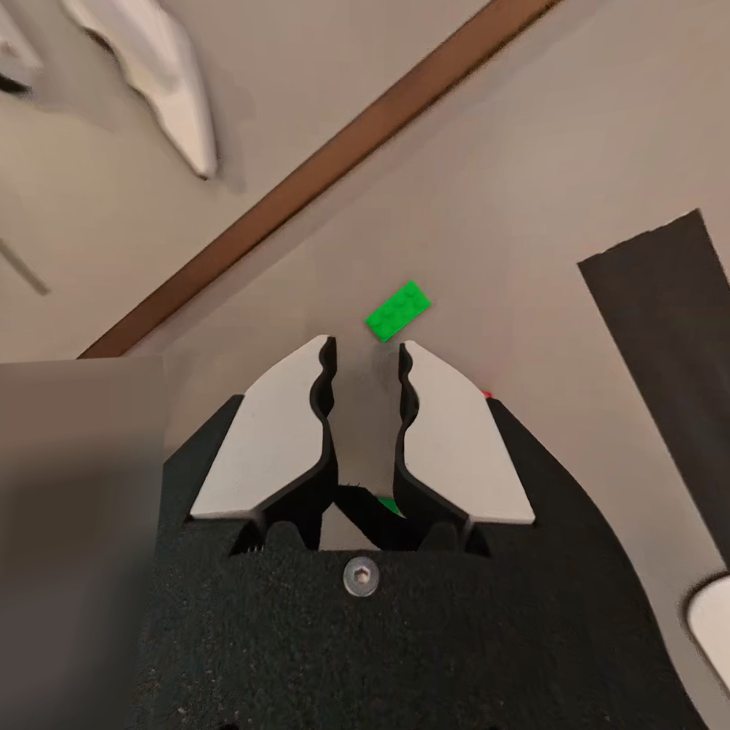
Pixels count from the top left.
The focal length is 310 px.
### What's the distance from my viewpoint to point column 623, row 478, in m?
0.164 m

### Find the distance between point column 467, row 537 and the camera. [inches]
2.5 in

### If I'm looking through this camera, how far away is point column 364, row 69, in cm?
11.6 cm

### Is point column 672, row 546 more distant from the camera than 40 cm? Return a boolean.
false

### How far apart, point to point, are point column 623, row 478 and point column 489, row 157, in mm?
177 mm

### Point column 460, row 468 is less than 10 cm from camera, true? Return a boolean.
true

